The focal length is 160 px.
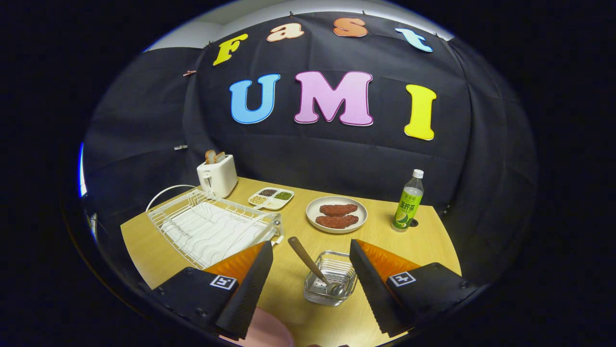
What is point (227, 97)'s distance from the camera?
689 mm

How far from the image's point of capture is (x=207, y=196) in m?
0.521

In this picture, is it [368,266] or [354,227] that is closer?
[368,266]

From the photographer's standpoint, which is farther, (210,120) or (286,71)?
(210,120)

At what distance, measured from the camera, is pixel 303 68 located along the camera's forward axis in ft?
1.829

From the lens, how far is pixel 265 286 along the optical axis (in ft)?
0.769

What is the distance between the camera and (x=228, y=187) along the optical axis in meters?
0.604

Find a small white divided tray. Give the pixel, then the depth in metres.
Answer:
(271, 198), 0.575 metres

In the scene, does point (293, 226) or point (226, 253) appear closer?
point (226, 253)

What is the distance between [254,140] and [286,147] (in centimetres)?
18.3

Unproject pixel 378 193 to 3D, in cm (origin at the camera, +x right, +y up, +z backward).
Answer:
(31.8, -7.1, -70.1)

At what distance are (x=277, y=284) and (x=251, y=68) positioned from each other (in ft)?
3.387

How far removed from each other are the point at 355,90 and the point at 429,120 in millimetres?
375

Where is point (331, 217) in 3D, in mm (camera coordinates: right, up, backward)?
(62, -130, -469)

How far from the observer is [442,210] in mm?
656

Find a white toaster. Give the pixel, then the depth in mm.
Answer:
(217,176), 536 mm

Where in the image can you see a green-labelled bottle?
[408, 202]

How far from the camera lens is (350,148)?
66.0 cm

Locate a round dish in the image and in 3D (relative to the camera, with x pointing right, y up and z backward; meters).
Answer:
(336, 214), at (0.080, -0.127, -0.488)

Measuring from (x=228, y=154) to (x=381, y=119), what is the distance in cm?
83.5

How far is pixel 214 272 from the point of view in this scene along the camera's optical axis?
0.074 m
